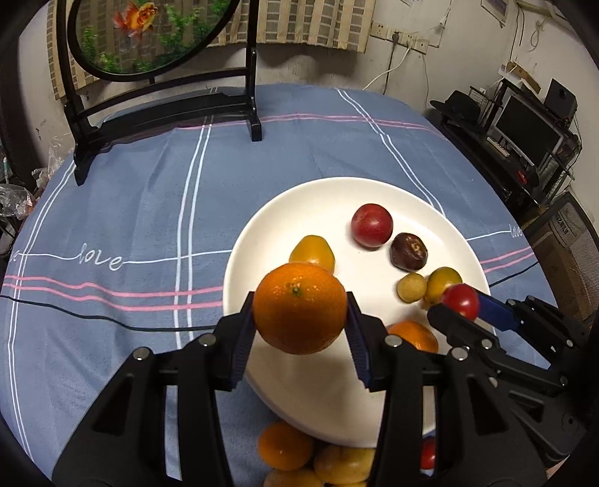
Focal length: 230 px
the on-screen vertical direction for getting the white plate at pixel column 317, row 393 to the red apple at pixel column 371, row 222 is up
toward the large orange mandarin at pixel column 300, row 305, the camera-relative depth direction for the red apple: closer
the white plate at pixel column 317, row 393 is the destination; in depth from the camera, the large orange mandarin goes farther
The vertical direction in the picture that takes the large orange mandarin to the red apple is up.
